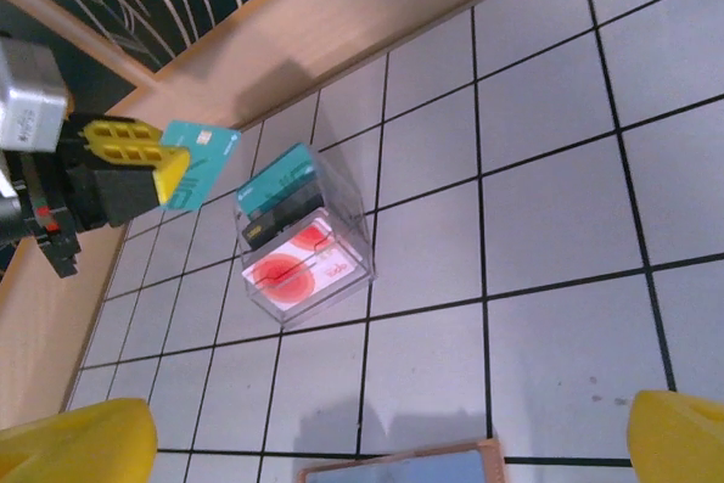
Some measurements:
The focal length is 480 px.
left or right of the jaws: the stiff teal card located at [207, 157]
left
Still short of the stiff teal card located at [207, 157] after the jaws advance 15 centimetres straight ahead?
Yes.
